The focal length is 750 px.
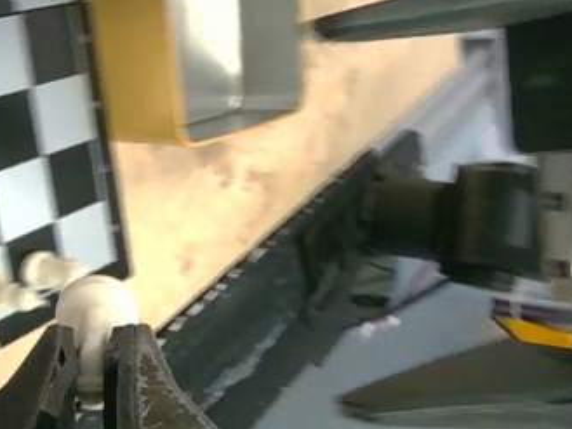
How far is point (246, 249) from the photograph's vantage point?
0.50m

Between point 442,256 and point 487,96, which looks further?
point 487,96

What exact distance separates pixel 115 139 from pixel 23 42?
0.09 meters

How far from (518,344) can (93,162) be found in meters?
0.21

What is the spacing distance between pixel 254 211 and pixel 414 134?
23.6cm

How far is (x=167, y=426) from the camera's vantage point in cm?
9.1

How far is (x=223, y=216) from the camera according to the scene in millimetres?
475

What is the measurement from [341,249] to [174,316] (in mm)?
185

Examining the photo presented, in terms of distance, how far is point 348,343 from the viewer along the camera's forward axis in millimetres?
625

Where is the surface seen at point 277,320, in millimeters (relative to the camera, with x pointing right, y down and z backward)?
(-9, 74, -532)

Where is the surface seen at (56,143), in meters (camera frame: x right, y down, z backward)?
(-0.106, -0.033, -0.331)

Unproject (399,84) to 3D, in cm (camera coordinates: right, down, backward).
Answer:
(9.2, -11.2, -67.1)

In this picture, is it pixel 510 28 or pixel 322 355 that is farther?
pixel 322 355

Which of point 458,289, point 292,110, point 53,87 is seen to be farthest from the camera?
point 458,289

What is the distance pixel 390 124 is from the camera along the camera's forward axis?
66.5cm

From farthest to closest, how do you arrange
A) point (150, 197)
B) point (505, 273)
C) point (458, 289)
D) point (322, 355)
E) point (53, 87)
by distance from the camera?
1. point (458, 289)
2. point (322, 355)
3. point (505, 273)
4. point (150, 197)
5. point (53, 87)

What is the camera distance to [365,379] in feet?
2.18

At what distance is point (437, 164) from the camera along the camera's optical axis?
2.437ft

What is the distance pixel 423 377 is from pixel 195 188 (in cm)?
27.2

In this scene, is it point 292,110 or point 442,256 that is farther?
point 442,256

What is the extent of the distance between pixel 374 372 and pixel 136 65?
1.343ft

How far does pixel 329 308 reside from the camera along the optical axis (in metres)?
0.59

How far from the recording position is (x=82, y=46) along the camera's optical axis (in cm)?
33.7
